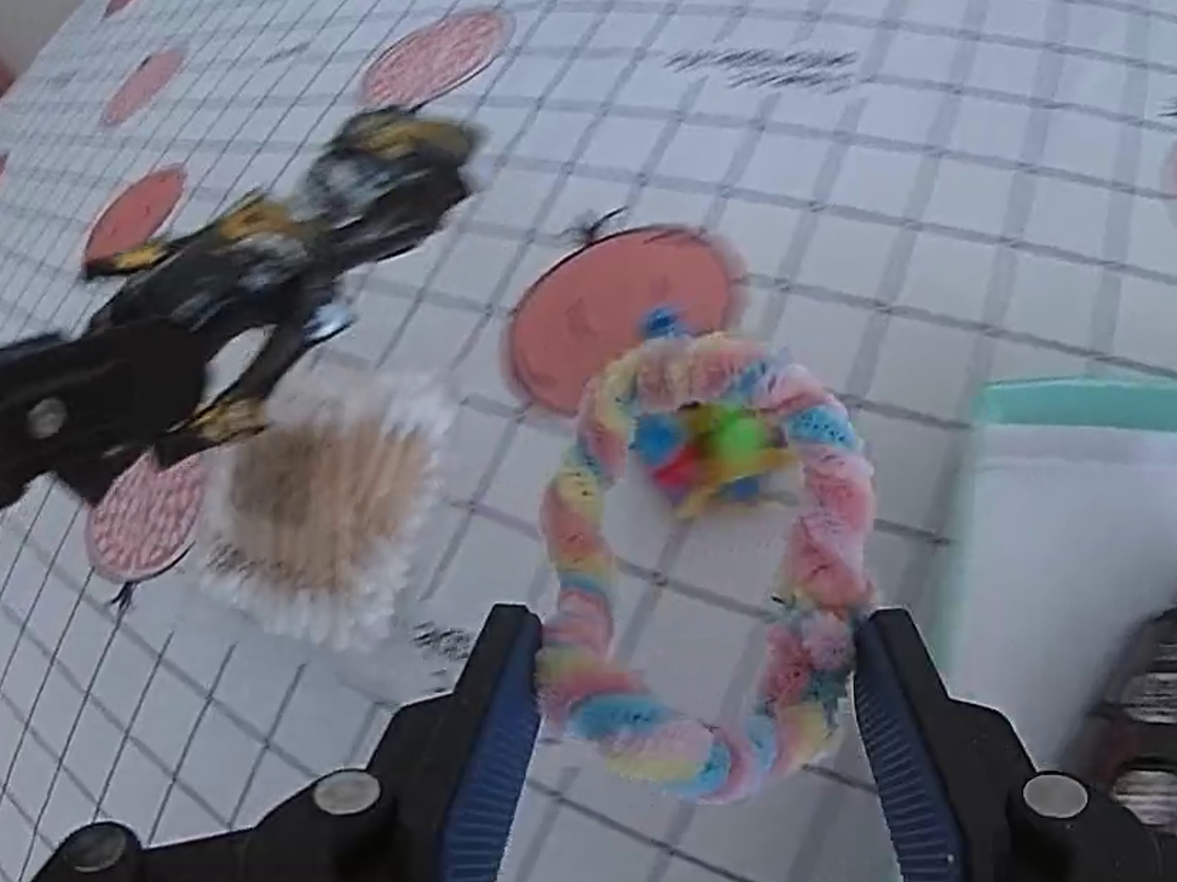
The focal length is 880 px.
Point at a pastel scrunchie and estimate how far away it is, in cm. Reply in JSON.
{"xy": [599, 701], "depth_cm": 10.8}
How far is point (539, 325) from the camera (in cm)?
25.9
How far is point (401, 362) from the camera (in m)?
0.267
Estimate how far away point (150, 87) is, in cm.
44.1
